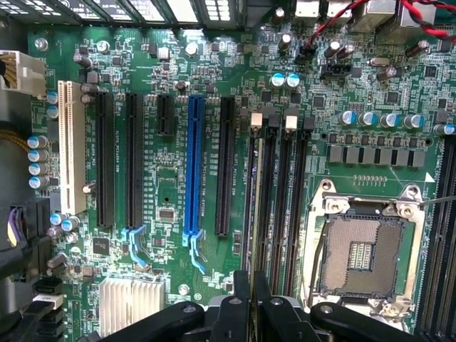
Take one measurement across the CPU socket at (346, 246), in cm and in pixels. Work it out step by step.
Actual span ≈ 7.8 cm
Opposite edges: (305, 241), (419, 256)
Span in pixels = √((419 − 305)² + (256 − 241)²) = 115 px
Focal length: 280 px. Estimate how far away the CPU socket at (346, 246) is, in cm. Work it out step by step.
Distance from the camera = focal length × actual span / span in pixels = 280 × 7.8 / 115 = 19.0 cm
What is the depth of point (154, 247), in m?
0.200
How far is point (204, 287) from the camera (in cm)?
20.2
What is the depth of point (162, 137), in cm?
18.9
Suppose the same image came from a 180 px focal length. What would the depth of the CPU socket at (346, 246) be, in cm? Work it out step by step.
Distance from the camera = focal length × actual span / span in pixels = 180 × 7.8 / 115 = 12.2 cm
